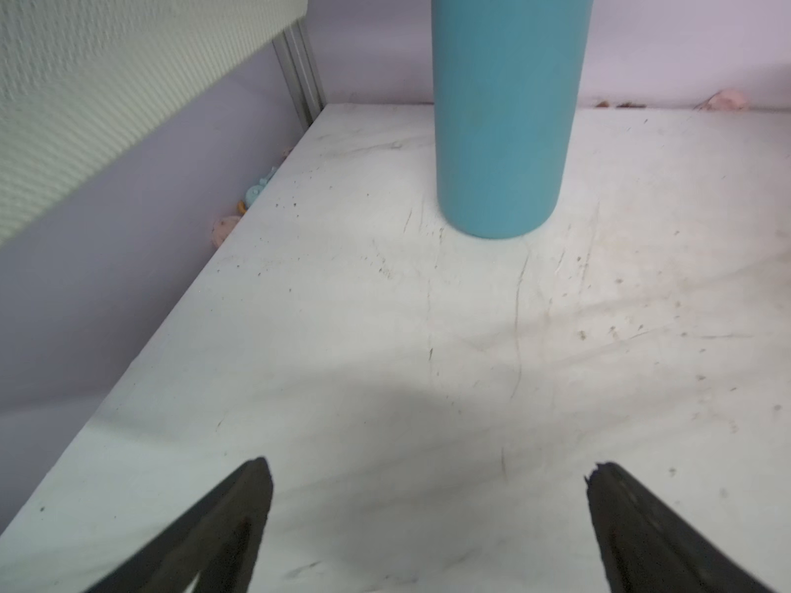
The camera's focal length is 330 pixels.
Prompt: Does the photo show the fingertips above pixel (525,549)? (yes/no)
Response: yes

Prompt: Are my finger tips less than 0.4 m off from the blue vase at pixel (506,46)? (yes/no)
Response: yes

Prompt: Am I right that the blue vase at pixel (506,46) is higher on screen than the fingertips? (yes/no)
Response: yes

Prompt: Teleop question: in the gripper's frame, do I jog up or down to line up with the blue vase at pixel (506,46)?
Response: up

